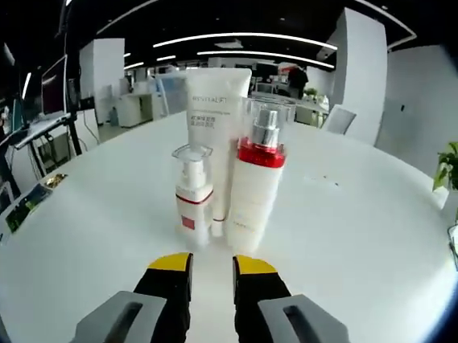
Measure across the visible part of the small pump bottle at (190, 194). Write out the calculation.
Actual span: about 3.2 cm
Opposite edges: (175, 195), (212, 194)
Span in the image = sqrt((212 - 175)^2 + (195 - 194)^2) = 37 px
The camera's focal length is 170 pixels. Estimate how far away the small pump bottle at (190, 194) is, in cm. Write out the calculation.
Depth = focal length * actual span / span in the image = 170 * 3.2 / 37 = 14.7 cm
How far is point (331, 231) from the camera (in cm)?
19.9
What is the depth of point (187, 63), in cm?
462.4
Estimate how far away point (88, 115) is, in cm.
142.9
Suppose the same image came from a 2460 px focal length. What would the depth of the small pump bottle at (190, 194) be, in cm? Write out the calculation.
Depth = focal length * actual span / span in the image = 2460 * 3.2 / 37 = 212.8 cm
